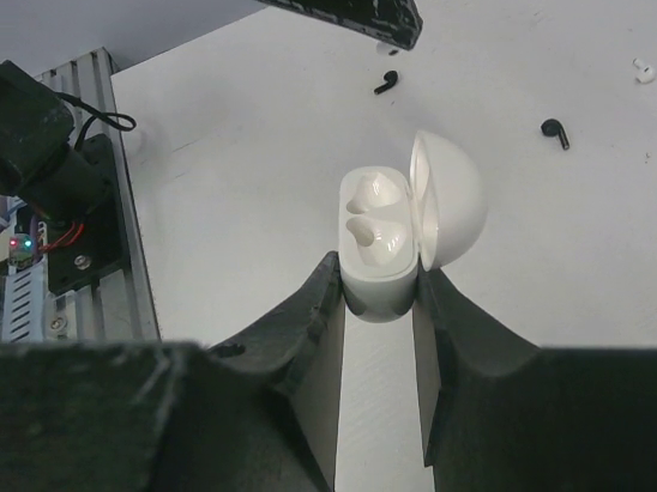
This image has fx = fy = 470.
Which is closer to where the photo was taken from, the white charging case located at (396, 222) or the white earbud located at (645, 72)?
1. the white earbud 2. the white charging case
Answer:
2. the white charging case
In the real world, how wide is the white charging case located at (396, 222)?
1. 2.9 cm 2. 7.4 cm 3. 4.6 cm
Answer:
3. 4.6 cm
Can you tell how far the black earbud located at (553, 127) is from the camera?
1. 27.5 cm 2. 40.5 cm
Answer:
2. 40.5 cm
